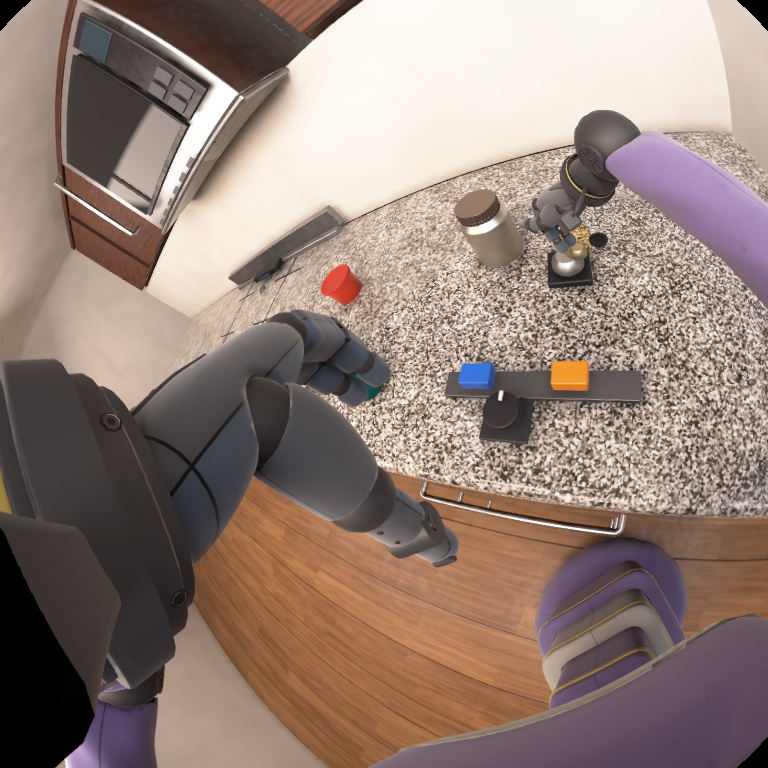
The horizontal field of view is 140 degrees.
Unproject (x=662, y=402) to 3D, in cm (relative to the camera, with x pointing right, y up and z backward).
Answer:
(35.9, -2.4, -29.3)

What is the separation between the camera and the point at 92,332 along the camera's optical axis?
238.8 cm

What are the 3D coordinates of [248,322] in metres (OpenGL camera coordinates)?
(-0.633, 0.287, -1.357)

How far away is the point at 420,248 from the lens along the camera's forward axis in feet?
2.447

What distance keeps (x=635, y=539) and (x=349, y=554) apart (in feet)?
4.672

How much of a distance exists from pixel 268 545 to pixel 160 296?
7.968 ft

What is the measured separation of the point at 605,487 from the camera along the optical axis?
1.008ft

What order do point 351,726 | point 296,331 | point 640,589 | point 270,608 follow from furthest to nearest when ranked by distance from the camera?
point 270,608 > point 351,726 > point 640,589 > point 296,331

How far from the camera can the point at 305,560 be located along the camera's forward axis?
1766 mm

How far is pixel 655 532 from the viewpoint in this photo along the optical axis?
2.507ft

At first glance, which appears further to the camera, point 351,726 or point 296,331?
point 351,726

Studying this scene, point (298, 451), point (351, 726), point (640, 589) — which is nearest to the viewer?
point (298, 451)

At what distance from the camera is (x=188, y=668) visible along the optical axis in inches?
54.84

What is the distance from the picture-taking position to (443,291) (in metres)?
0.629

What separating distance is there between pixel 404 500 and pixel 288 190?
1.267m

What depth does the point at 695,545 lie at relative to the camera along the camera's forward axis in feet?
2.056

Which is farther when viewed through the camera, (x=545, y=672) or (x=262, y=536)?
(x=262, y=536)

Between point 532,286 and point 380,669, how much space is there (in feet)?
5.840

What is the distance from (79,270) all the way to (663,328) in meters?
4.406

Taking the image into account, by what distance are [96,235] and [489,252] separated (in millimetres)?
2532

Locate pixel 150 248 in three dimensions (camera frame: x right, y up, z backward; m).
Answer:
(-1.529, 0.887, -1.526)

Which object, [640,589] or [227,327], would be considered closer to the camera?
[640,589]

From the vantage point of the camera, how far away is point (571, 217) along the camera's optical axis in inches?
8.76
